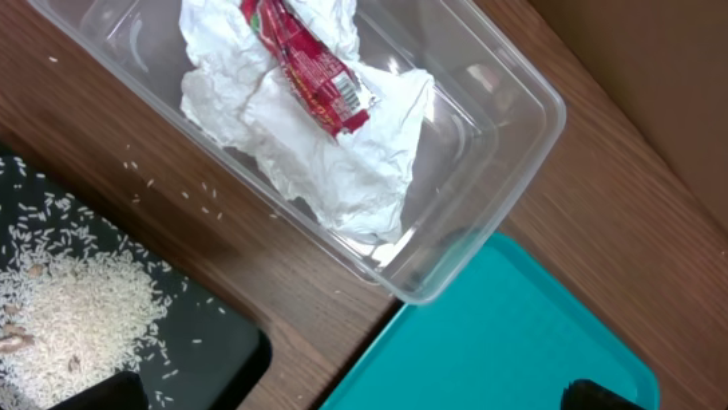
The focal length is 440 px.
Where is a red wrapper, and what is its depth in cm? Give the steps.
Position in the image: (329, 89)
Edge pixels: (286, 78), (323, 45)
Span in pixels = √((323 − 286)² + (78 − 45)²) = 50 px
Real span ≈ 3.9 cm
Depth = focal length × real span / span in pixels = 440 × 3.9 / 50 = 34.3 cm
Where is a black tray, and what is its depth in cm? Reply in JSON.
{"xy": [222, 366], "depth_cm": 37.4}
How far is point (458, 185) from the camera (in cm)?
40.2
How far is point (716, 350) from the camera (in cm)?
49.9
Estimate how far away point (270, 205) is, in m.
0.38
